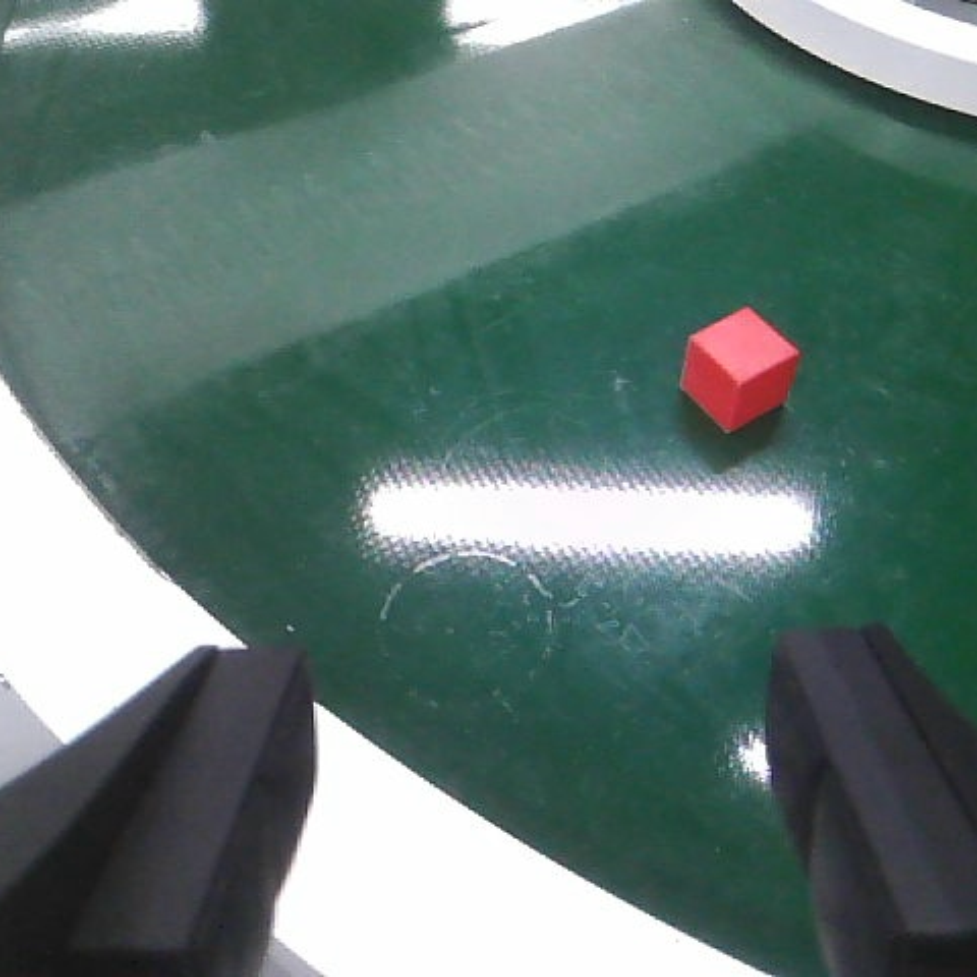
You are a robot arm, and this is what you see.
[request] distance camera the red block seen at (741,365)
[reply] 43.3 centimetres.
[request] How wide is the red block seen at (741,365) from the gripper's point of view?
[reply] 5.1 centimetres.
